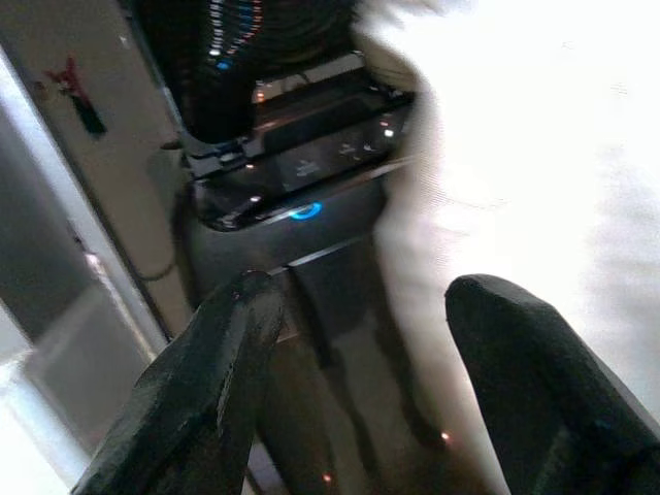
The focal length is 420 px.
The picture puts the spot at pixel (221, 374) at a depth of 64 mm.
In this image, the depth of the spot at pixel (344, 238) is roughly 430 mm.
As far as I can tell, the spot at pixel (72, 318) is 258 mm from the camera.
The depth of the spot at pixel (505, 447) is 76 mm.
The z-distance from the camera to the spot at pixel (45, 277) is 250 mm.
